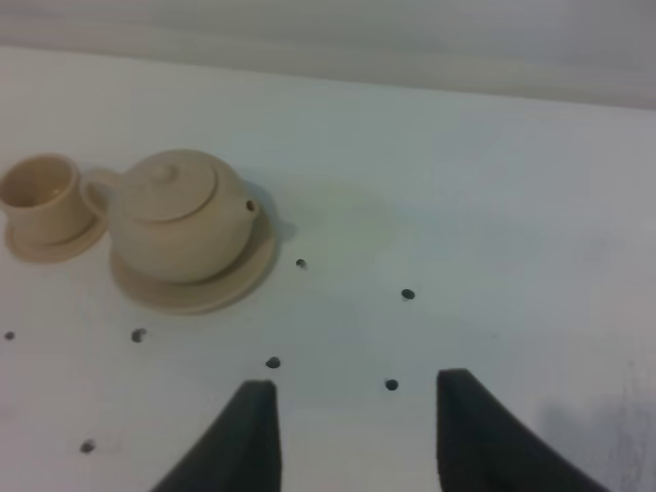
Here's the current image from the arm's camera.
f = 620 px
Judging by depth only, is the spot at pixel 379,176 nearer to the viewer than the spot at pixel 212,48?
Answer:
yep
Which would the camera see as farther away: the spot at pixel 241,226 or the spot at pixel 8,234?
Answer:
the spot at pixel 8,234
Need depth of the spot at pixel 219,137 from the camera. I need it in centimeters.
Answer:
48.9 centimeters
